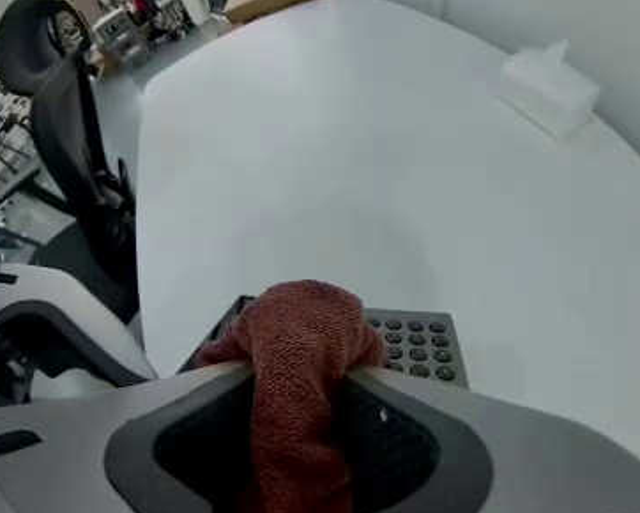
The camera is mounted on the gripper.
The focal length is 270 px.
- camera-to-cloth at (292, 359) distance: 9.0 cm
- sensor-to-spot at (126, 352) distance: 10.2 cm
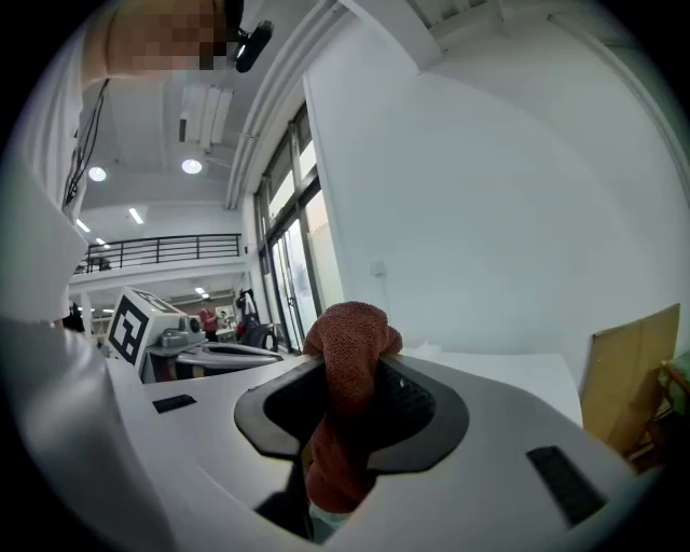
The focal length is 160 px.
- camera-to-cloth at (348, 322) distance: 9.7 cm
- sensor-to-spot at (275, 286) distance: 336.8 cm
